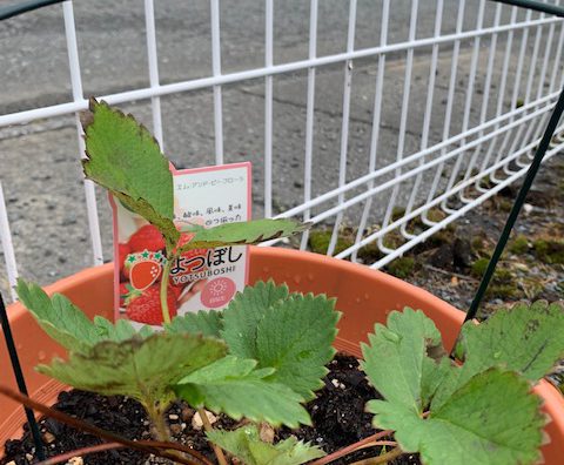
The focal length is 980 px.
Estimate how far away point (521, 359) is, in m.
0.43
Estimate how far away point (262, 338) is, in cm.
44.5
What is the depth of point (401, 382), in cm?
42.2
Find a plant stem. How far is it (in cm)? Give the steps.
Location: (166, 288)
Edges: (163, 321), (168, 254)
Span in the image = √((168 − 163)² + (321 − 254)²) = 67 px
Physical span ≈ 3.3 cm
Distance = focal length × physical span ÷ span in the image = 980 × 3.3 ÷ 67 = 48.3 cm
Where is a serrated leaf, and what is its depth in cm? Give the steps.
Location: (136, 365)
Edges: (38, 370), (226, 351)
Span in the image = √((226 − 38)² + (370 − 351)²) = 189 px
Physical span ≈ 7.1 cm
Distance = focal length × physical span ÷ span in the image = 980 × 7.1 ÷ 189 = 36.8 cm
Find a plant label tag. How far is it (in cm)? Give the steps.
Location: (194, 263)
Edges: (128, 318), (249, 163)
Span in the image = √((249 − 128)² + (318 − 163)²) = 197 px
Physical span ≈ 10.8 cm
Distance = focal length × physical span ÷ span in the image = 980 × 10.8 ÷ 197 = 53.7 cm
